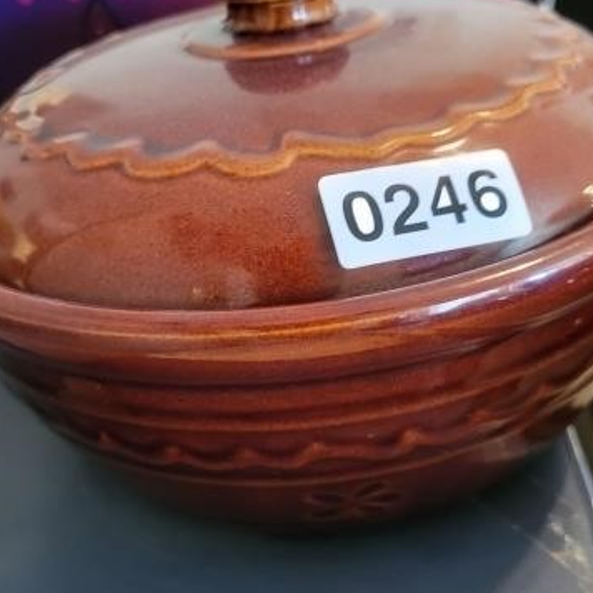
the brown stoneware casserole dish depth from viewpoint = 17.0 inches
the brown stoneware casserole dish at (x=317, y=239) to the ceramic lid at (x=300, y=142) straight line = 1.2 inches
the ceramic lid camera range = 17.7 inches
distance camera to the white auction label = 17.2 inches
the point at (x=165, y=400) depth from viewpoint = 17.0 inches
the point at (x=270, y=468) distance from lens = 17.7 inches
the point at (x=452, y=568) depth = 19.6 inches
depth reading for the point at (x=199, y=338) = 16.2 inches
